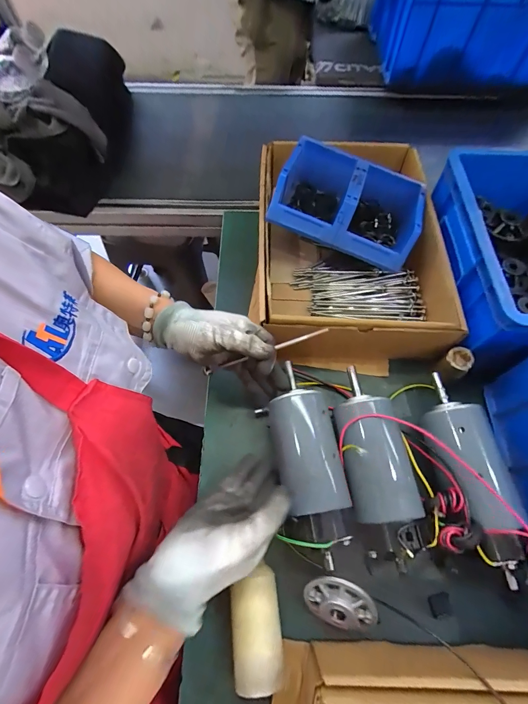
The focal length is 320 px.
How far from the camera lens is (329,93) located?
865 mm

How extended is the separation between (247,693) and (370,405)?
11.61 inches

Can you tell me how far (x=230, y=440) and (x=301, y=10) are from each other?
1.451 metres

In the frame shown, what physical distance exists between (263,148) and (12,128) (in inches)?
16.03

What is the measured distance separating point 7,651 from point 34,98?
0.776 metres

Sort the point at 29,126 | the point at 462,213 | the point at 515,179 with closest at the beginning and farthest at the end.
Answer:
the point at 462,213 < the point at 515,179 < the point at 29,126

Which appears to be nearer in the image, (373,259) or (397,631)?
(397,631)

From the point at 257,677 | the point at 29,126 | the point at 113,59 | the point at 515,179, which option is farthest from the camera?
the point at 113,59

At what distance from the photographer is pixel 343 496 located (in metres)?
0.351

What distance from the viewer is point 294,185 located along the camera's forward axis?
1.822 ft

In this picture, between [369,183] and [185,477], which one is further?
[369,183]

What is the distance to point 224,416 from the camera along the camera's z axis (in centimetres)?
44.3

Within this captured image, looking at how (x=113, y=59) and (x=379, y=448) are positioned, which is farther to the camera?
(x=113, y=59)

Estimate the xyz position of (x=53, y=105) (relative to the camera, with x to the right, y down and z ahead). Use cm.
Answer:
(-38.3, -44.9, 58.0)

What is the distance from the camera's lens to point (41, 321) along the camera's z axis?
235 mm

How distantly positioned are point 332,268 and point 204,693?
55.0 cm

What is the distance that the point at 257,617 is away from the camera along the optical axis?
304 millimetres

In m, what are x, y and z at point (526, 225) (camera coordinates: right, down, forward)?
(0.428, -0.206, 0.518)

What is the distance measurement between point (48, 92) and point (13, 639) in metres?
0.808

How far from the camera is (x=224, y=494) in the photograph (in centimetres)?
32.5

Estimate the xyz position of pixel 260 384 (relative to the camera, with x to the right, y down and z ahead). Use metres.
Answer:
(-0.004, 0.040, 0.397)

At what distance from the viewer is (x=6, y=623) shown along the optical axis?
16.2 cm

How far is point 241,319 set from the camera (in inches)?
14.67
